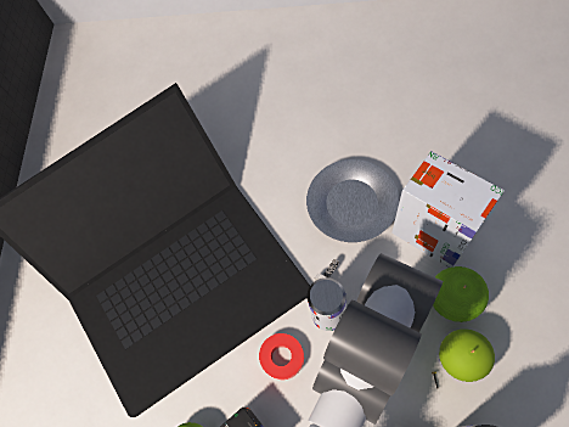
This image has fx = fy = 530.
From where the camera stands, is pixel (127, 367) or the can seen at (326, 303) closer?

can seen at (326, 303)

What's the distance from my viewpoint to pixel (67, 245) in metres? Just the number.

0.849

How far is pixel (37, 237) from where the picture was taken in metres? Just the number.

0.818

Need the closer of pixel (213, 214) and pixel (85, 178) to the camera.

pixel (85, 178)

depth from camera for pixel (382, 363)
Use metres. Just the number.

0.540

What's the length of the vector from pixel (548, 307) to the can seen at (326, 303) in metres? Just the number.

0.355

